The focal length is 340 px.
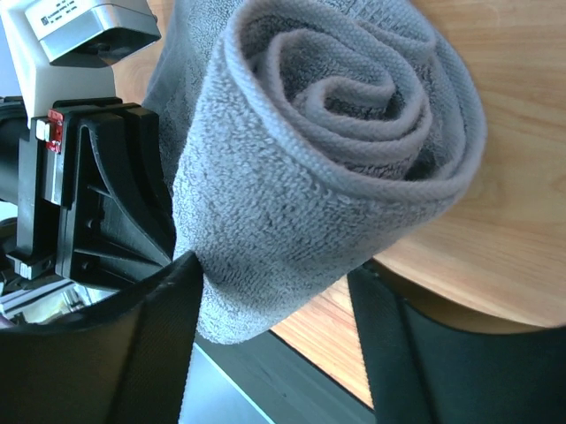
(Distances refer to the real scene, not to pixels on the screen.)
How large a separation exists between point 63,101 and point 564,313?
0.760 ft

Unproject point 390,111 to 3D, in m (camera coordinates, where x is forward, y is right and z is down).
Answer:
(0.096, 0.031, -0.028)

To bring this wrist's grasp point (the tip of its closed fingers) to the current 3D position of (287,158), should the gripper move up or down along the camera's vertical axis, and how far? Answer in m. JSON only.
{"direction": "up", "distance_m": 0.033}

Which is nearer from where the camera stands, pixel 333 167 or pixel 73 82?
pixel 333 167

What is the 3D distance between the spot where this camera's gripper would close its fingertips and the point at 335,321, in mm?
89

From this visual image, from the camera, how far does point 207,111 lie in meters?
0.09

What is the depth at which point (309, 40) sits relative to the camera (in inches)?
3.64

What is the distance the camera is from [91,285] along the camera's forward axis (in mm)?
203

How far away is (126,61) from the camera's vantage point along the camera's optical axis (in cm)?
29.5

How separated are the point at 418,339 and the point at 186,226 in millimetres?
85

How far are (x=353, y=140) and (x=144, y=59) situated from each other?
247 millimetres

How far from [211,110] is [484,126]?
0.08 m

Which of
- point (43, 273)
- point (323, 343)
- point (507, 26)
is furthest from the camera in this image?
point (323, 343)

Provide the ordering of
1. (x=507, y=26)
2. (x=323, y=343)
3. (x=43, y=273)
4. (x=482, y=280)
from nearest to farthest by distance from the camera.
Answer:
1. (x=507, y=26)
2. (x=482, y=280)
3. (x=43, y=273)
4. (x=323, y=343)

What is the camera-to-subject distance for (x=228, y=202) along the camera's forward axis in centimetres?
10.2

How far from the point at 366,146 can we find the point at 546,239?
8.0 centimetres

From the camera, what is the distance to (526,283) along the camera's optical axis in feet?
0.41

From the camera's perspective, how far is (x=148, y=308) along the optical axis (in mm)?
85

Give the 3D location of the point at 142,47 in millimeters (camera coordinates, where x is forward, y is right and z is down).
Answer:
(181, -73, -87)

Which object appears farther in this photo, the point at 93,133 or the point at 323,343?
the point at 323,343

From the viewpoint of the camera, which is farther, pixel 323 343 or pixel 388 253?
pixel 323 343

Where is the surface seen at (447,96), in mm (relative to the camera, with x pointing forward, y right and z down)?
(107, 53, -36)

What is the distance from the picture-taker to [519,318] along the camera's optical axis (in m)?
0.13

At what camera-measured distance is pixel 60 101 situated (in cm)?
16.7

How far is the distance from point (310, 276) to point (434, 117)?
2.51 inches

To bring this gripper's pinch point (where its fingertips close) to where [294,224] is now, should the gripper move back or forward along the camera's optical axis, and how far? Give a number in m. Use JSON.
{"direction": "back", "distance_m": 0.054}

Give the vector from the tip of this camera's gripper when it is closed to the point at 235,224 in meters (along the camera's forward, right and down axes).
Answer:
(-0.044, -0.012, -0.016)
